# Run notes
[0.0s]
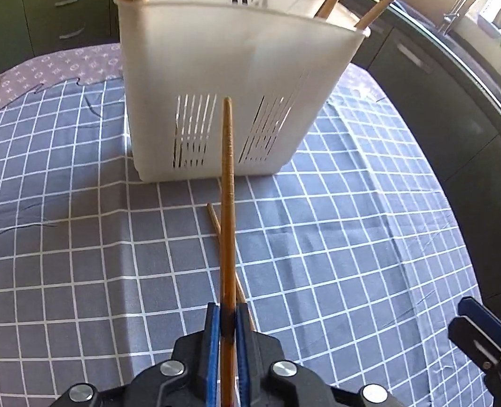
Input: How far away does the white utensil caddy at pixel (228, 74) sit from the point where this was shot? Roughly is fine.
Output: approx. 156 mm
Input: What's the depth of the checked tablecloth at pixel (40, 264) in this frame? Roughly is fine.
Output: approx. 177 mm
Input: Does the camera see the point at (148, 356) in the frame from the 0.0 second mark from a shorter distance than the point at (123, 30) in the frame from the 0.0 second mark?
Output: no
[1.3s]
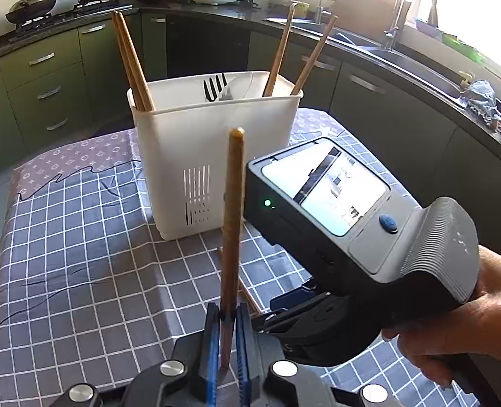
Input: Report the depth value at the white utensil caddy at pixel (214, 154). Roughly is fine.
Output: approx. 247 mm
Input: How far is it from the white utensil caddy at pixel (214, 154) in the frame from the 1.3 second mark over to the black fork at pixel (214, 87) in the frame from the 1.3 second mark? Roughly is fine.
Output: approx. 72 mm
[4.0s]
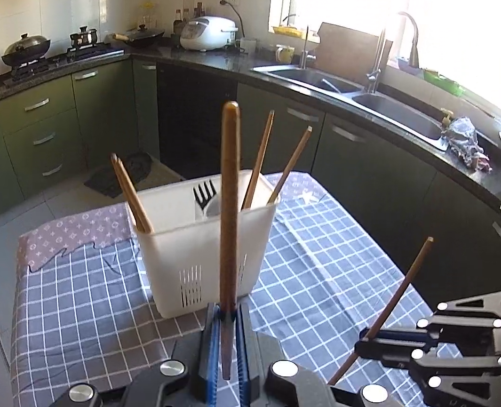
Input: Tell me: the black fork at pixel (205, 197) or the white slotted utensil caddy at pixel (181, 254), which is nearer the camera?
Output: the white slotted utensil caddy
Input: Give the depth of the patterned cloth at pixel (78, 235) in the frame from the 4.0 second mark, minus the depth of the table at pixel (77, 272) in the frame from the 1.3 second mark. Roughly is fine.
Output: 165 mm
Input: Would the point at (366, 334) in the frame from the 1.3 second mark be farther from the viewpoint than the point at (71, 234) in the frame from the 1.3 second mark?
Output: no
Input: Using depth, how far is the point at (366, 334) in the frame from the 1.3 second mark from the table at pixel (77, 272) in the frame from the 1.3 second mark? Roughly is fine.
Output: approx. 282 mm
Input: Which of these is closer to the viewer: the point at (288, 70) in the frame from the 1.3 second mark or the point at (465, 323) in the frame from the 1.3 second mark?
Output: the point at (465, 323) in the frame from the 1.3 second mark
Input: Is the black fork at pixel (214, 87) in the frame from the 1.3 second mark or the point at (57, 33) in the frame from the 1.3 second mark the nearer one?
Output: the black fork at pixel (214, 87) in the frame from the 1.3 second mark
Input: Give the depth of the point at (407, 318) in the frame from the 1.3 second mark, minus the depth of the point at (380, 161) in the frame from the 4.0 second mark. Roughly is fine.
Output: -760 mm
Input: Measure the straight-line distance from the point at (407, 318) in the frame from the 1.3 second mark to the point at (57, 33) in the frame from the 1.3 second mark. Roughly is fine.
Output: approx. 1772 mm
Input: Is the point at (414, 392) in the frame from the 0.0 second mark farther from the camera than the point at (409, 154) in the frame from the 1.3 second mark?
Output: no
